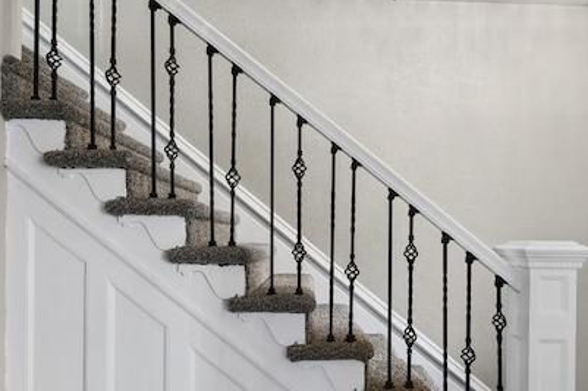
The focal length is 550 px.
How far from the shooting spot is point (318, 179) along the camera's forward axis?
3.31 meters

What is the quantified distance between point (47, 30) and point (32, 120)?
50.5 inches

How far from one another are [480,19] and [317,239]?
1661 millimetres

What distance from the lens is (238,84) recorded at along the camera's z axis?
10.8 ft

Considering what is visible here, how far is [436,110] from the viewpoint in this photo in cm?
336

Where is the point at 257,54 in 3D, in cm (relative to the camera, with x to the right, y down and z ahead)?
(-21, -82, 333)

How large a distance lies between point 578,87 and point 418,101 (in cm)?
102

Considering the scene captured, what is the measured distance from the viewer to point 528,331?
2.03 m

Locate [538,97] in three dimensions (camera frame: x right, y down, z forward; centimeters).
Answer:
(151, -60, 338)

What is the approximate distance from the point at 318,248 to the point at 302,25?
1322mm

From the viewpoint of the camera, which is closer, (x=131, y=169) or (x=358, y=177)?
(x=131, y=169)

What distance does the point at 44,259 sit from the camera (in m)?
2.19

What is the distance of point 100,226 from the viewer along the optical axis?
7.22 ft

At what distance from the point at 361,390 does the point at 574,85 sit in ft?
7.97

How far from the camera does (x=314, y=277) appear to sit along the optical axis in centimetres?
312

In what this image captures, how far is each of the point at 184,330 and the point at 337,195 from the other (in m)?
1.46

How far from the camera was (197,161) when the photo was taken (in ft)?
10.4

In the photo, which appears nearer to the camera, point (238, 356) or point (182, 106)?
point (238, 356)

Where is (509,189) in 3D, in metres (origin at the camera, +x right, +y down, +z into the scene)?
(1.33, -0.04, 3.35)

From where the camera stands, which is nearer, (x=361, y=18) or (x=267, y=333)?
(x=267, y=333)

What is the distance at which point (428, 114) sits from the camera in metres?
3.36
